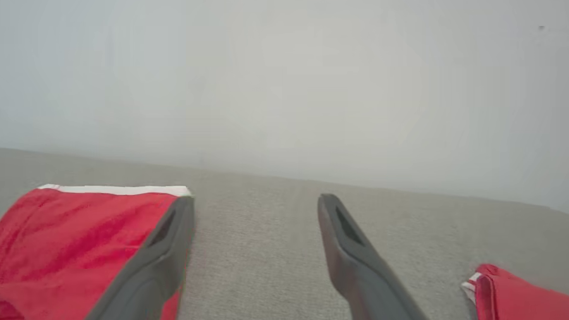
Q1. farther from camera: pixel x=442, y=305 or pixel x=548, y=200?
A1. pixel x=548, y=200

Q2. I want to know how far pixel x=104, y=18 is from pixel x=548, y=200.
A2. around 79.4 centimetres

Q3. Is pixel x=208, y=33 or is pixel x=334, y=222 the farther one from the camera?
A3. pixel x=208, y=33

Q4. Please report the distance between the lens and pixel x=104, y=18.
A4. around 50.1 centimetres

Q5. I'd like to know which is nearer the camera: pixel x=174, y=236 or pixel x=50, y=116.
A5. pixel x=174, y=236

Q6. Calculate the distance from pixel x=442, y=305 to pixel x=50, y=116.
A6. around 72.0 centimetres

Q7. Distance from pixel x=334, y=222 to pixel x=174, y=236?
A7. around 4.8 centimetres

